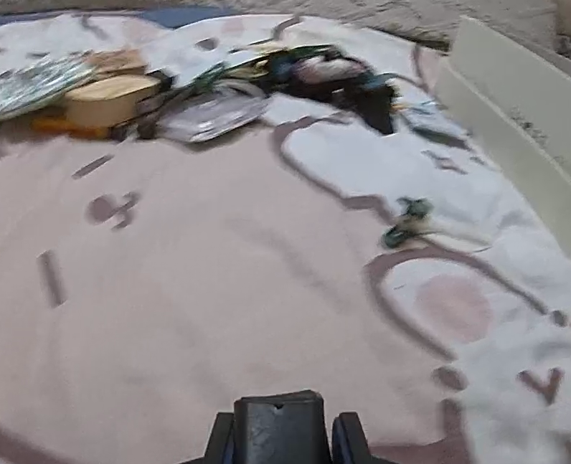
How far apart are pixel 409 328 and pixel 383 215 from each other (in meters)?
0.09

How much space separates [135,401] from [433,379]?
12.3 centimetres

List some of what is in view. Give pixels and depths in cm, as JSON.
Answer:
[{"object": "small black block", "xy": [280, 433], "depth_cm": 9.9}, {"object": "bed", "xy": [72, 268], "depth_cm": 18.9}]

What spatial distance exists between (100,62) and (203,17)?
0.20 m

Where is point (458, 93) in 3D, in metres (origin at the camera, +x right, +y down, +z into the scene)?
(0.193, -0.164, 0.459)

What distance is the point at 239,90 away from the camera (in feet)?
1.15

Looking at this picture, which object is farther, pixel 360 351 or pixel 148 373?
pixel 360 351

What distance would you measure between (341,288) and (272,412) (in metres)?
0.11

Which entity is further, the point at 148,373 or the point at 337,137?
the point at 337,137

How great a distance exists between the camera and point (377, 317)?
0.644ft

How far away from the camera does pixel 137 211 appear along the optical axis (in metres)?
0.23

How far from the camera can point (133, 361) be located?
0.16m

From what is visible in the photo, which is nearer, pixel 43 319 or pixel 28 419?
pixel 28 419

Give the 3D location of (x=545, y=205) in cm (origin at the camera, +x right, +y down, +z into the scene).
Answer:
(21.4, -3.1, 32.1)

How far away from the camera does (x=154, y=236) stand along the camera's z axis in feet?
0.70

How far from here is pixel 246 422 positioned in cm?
10.1

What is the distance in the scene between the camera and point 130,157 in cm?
27.9

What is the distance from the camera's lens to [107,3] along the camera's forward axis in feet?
2.06
